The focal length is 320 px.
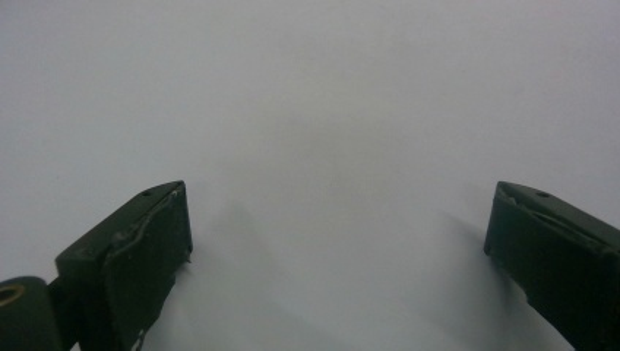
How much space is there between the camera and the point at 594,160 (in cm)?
12.1

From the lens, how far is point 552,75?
0.483 feet

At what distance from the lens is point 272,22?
17.6 centimetres

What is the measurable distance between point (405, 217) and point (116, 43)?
0.560 feet

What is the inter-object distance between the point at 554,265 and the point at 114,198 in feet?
0.45

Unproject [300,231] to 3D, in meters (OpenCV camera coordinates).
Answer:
(-0.003, 0.020, 0.113)

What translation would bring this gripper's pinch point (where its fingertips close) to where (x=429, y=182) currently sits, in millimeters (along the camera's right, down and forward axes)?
(37, -4, 9)

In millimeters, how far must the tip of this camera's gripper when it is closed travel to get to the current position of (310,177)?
15

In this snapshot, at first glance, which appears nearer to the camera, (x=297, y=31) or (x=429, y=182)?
(x=429, y=182)

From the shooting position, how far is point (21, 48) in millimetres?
166

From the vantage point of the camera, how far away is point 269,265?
0.350 ft

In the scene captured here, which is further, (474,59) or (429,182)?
(474,59)

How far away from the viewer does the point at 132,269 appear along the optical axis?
65 mm

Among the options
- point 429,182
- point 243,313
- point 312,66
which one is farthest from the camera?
point 312,66

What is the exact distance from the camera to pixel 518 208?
0.07 metres

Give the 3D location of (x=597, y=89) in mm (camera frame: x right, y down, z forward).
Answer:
(129, -38, 141)

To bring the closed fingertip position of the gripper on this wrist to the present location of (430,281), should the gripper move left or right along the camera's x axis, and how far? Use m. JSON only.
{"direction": "right", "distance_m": 0.031}

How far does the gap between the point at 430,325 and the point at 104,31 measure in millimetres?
212

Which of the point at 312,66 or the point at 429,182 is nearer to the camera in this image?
the point at 429,182

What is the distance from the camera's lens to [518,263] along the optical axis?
2.94 inches

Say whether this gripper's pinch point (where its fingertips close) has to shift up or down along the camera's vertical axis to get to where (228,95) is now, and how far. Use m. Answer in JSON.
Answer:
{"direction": "up", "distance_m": 0.043}

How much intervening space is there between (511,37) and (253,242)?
0.547 ft

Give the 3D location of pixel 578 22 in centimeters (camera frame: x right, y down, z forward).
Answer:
(14.8, -8.4, 17.4)

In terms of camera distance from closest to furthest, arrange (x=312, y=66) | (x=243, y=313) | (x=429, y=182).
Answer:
1. (x=243, y=313)
2. (x=429, y=182)
3. (x=312, y=66)

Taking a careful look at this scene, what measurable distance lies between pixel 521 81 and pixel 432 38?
4.7 cm

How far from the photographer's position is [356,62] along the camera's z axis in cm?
15.4
